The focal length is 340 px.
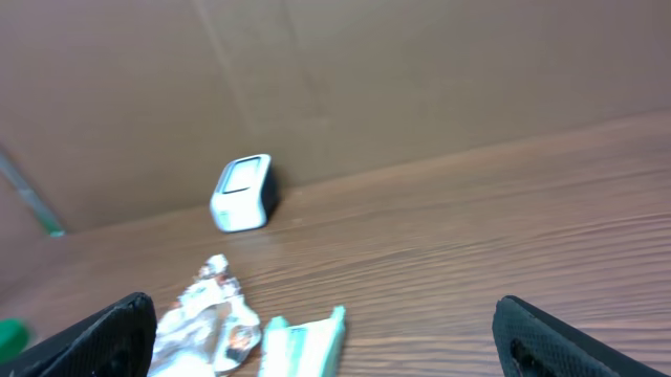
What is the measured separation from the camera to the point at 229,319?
0.359m

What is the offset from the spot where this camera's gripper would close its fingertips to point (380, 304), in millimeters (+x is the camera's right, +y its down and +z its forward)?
(48, 83, 245)

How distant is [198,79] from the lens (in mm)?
622

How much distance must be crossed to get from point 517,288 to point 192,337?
31.6 centimetres

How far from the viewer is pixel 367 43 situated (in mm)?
538

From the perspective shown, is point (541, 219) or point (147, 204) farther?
point (147, 204)

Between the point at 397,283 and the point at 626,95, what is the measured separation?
0.460m

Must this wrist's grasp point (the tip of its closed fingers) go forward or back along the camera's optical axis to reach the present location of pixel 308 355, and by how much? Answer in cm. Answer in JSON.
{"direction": "forward", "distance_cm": 18.2}

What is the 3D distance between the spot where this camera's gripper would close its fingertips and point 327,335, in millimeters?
219

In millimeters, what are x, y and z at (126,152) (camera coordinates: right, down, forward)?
(-453, -76, 742)

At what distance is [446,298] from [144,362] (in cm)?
28.5

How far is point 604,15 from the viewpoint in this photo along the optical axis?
1.509 feet

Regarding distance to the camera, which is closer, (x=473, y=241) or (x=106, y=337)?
(x=106, y=337)

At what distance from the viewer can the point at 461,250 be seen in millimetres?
371

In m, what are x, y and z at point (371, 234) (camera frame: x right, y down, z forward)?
(0.052, 0.063, 0.453)

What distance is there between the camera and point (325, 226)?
50.8cm

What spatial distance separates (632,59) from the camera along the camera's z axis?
0.477 m

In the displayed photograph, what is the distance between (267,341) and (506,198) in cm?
33.0

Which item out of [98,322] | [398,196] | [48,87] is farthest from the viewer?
[48,87]

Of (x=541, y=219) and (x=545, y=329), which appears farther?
(x=541, y=219)

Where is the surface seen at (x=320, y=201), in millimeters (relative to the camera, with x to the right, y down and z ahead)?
(-21, 25, 586)

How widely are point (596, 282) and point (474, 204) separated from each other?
17.0 cm

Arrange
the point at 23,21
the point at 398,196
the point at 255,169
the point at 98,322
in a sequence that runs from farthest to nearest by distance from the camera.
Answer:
the point at 23,21 > the point at 255,169 > the point at 398,196 > the point at 98,322

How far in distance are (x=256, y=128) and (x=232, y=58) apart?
130 millimetres

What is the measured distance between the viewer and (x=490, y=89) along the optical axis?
1.750ft

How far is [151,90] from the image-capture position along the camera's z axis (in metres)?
0.654

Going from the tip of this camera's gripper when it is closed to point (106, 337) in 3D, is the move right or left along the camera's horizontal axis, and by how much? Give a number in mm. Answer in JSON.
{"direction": "left", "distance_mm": 50}
